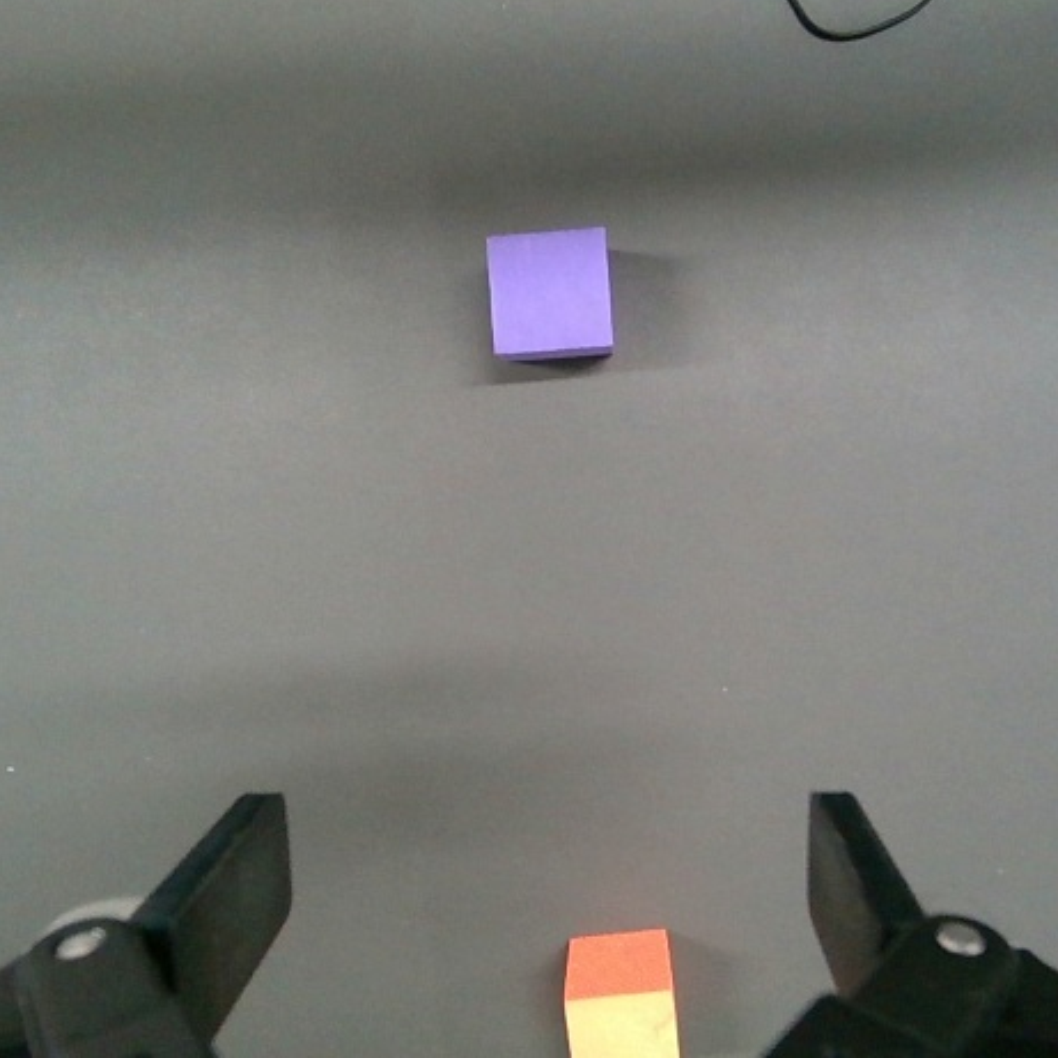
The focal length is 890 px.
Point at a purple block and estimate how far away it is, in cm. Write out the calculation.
Pixel: (549, 276)
Edge pixels: (545, 233), (554, 357)
Size in pixels = √((554 − 545)² + (357 − 233)²) = 124 px
Actual size ≈ 6.2 cm
Depth = focal length × actual size / size in pixels = 890 × 6.2 / 124 = 44.5 cm
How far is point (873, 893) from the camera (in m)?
0.117
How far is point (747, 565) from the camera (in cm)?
51.8
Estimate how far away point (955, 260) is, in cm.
49.6
